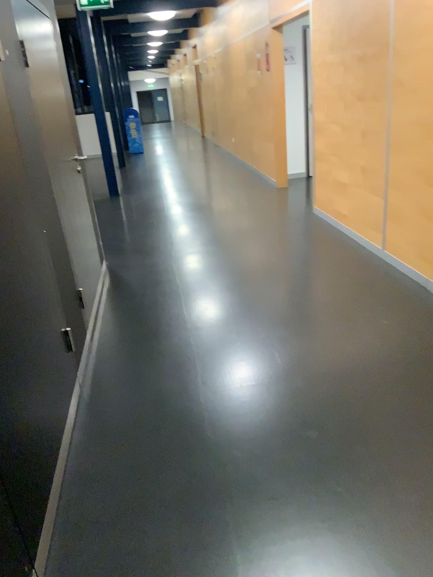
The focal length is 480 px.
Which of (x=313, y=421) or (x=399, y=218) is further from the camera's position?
(x=399, y=218)

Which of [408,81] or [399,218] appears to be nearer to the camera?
[408,81]

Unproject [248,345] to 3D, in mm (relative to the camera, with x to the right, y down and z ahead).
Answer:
(191, 367, 2795)

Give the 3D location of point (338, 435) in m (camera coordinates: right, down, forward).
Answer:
(0.52, 0.64, 2.01)

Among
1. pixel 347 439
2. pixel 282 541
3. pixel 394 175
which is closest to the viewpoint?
pixel 282 541

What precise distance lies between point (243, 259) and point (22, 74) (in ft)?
7.78

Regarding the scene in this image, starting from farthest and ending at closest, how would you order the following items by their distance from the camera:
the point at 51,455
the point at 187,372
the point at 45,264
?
the point at 187,372, the point at 45,264, the point at 51,455

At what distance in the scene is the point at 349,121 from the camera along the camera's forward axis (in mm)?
4074

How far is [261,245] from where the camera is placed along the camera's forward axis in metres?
4.39

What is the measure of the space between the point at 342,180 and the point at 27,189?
3131 millimetres

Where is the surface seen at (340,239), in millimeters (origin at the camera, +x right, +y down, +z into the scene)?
(1156, -400, 4414)

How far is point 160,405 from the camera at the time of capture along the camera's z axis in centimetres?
233

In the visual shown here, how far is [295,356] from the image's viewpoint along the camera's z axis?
2.63 m

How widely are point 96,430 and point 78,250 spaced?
1381 mm

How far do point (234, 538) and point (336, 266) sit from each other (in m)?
2.54

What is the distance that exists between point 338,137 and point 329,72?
614 millimetres

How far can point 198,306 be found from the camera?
3.34 m

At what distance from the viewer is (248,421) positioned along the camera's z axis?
7.05 ft

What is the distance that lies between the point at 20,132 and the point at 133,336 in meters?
1.42

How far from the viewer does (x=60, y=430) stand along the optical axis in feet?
6.49

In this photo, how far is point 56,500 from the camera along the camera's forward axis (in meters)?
1.78

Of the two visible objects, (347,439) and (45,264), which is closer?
(347,439)

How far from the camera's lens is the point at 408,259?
3.41 m
